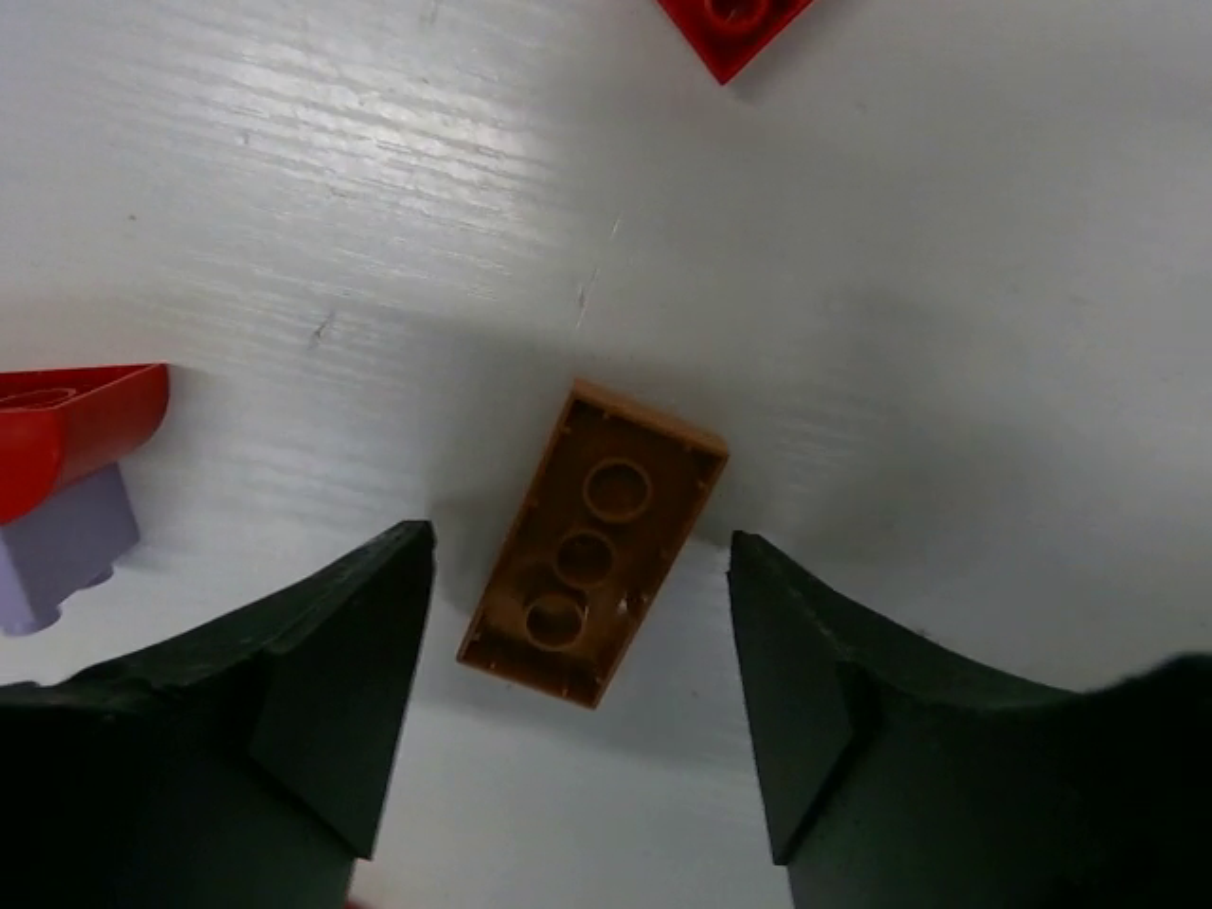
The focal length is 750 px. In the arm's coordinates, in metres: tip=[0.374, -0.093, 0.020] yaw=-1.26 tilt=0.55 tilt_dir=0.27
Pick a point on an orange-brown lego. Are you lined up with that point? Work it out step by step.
Orange-brown lego: at (625, 478)
Where the gripper would land: (575, 544)
Gap right in the picture ~ 0.010 m
Gap up in the picture ~ 0.016 m
Picture right, in the arm's axes = (cos(yaw), sin(yaw)) = (cos(-1.26), sin(-1.26)) = (0.306, -0.952)
Picture up, in the arm's axes = (-sin(yaw), cos(yaw)) = (0.952, 0.306)
Move = gap right * picture right + gap up * picture up = 0.010 * (0.306, -0.952) + 0.016 * (0.952, 0.306) = (0.018, -0.005) m
Target = tip + move = (0.374, -0.093) + (0.018, -0.005) = (0.392, -0.098) m
Distance to move = sqrt(0.018**2 + (-0.005)**2) = 0.019 m
Lined up (within 0.02 m)? 0.019 < 0.02, so yes
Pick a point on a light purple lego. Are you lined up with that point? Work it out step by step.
Light purple lego: at (61, 548)
Where the gripper would land: (575, 544)
Gap right in the picture ~ -0.094 m
Gap up in the picture ~ 0.005 m
Picture right, in the arm's axes = (cos(yaw), sin(yaw)) = (cos(-1.26), sin(-1.26)) = (0.306, -0.952)
Picture up, in the arm's axes = (-sin(yaw), cos(yaw)) = (0.952, 0.306)
Move = gap right * picture right + gap up * picture up = -0.094 * (0.306, -0.952) + 0.005 * (0.952, 0.306) = (-0.024, 0.091) m
Target = tip + move = (0.374, -0.093) + (-0.024, 0.091) = (0.350, -0.002) m
Distance to move = sqrt((-0.024)**2 + 0.091**2) = 0.094 m
Lined up (within 0.02 m)? 0.094 >= 0.02, so no
